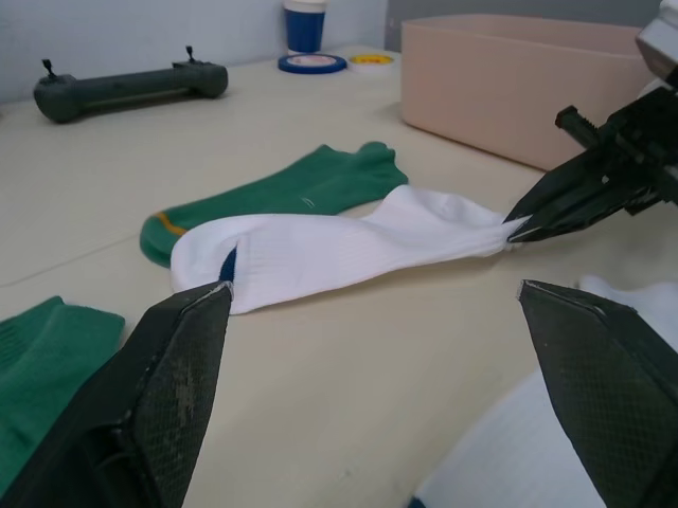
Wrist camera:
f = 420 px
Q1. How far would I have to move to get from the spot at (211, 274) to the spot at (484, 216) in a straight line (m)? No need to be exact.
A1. approximately 0.18 meters

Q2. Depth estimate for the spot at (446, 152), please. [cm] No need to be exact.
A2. approximately 41 centimeters

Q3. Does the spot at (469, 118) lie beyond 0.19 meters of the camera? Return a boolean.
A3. true

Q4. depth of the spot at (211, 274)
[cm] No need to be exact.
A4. approximately 24 centimeters

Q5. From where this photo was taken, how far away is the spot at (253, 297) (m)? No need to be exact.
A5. approximately 0.23 meters

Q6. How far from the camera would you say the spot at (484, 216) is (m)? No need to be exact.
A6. approximately 0.29 meters

